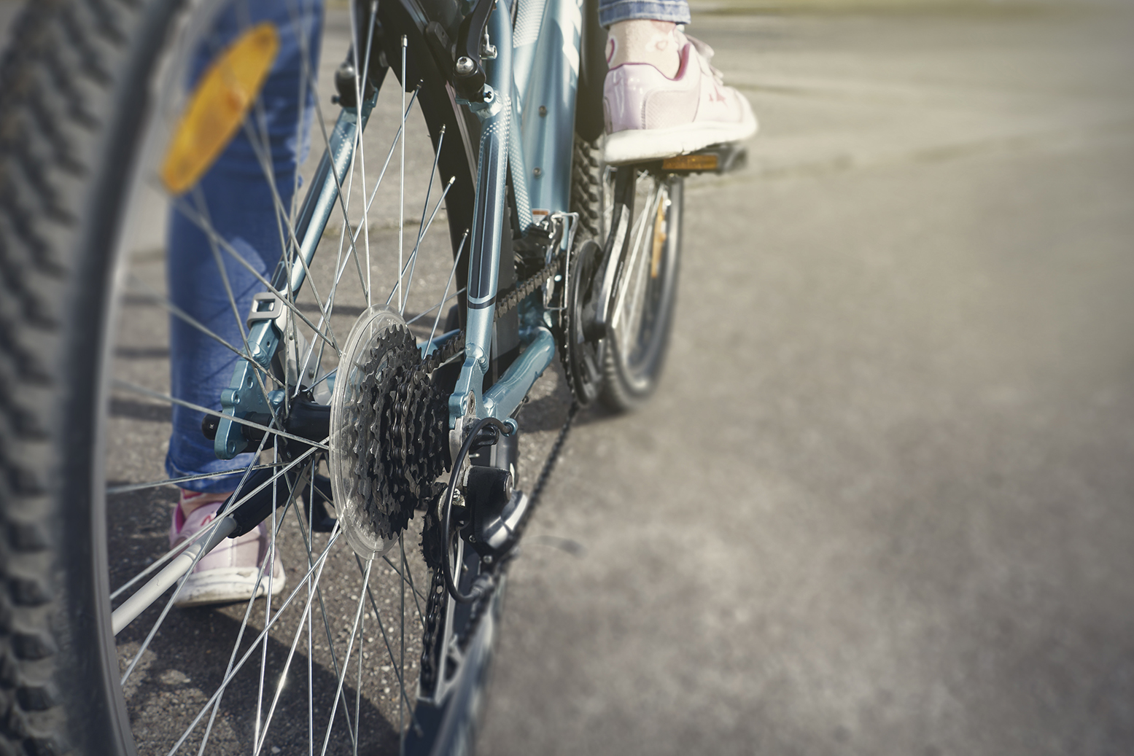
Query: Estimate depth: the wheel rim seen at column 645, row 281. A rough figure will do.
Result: ~1.33m.
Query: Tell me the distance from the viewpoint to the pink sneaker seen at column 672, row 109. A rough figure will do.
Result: ~0.96m.
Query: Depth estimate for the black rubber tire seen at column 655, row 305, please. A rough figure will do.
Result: ~1.42m.
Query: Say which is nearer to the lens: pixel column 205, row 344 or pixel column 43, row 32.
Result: Pixel column 43, row 32.
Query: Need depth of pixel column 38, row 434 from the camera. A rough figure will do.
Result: ~0.44m.
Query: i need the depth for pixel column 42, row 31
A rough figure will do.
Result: ~0.43m.
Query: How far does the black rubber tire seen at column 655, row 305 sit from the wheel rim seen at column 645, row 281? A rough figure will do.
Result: ~0.10m.
